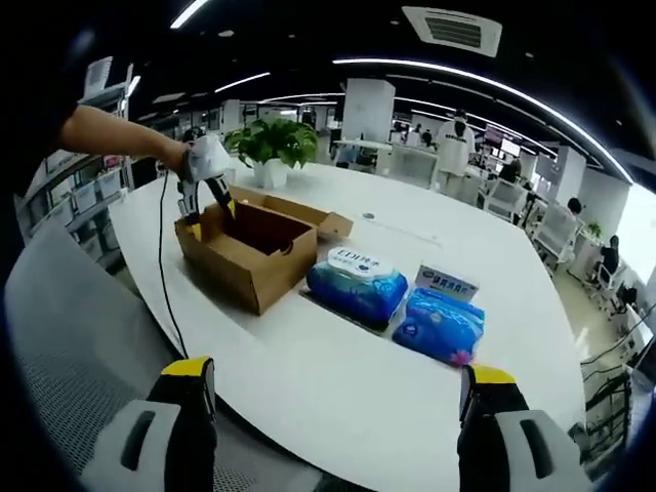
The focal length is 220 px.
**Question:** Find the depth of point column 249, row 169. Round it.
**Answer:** 45 in.

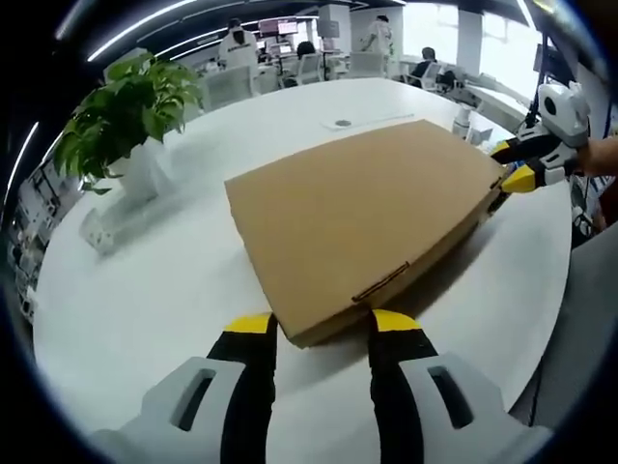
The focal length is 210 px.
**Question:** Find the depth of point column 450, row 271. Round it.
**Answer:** 8 in.

